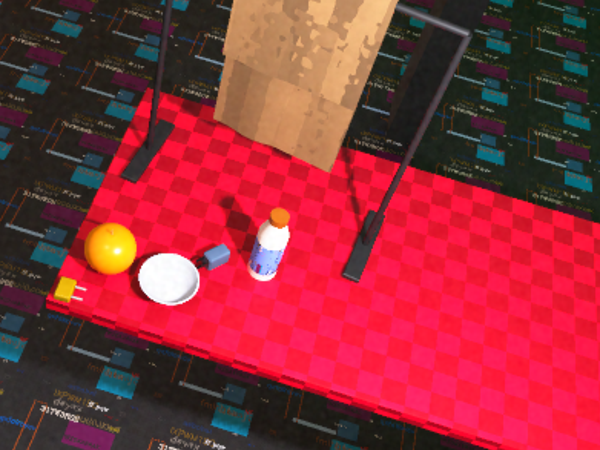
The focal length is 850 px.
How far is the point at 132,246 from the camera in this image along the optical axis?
1.309 m

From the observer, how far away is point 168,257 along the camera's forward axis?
4.449ft

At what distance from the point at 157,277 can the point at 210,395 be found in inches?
32.97

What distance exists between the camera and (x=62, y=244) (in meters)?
2.276

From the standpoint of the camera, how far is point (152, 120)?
143.8 centimetres

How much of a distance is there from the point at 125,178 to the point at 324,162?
0.351m

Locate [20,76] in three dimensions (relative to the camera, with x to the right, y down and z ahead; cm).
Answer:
(-88.9, -47.5, 261.8)

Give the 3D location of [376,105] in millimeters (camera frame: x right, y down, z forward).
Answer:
(257, -406, 2906)

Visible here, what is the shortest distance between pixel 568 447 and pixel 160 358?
43.24 inches

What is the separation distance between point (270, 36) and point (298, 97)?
0.424 ft

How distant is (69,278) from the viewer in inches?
51.15

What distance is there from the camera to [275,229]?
1.309 m

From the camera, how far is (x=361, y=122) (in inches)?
111.77

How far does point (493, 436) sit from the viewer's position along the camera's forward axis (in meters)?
1.328

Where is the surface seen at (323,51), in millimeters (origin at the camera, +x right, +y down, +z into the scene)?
(32, -246, 1207)

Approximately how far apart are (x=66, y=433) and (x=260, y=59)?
113.7 cm

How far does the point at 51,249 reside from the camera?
225.9cm
